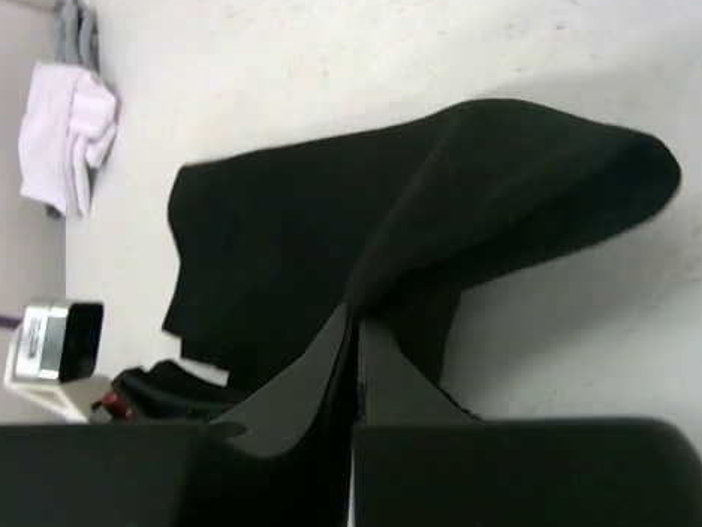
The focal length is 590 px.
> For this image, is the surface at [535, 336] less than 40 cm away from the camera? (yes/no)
yes
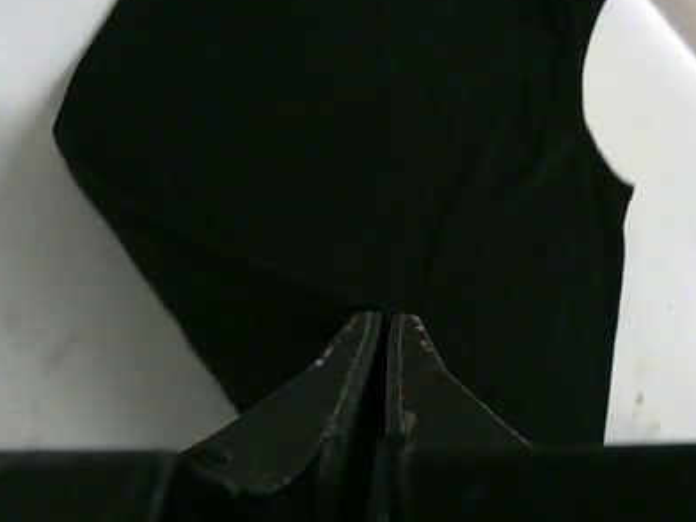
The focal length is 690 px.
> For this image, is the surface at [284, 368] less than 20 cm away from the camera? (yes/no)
no
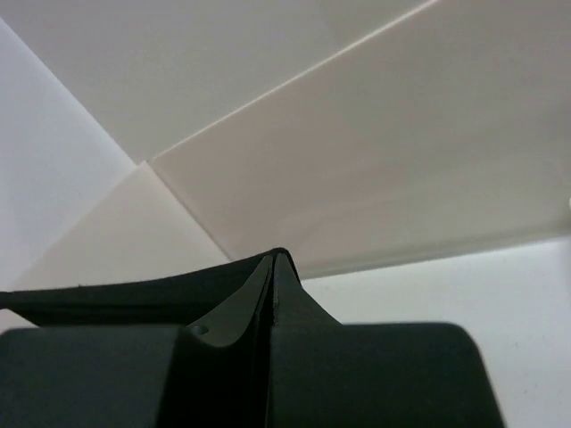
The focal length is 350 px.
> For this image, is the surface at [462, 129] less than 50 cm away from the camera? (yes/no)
no
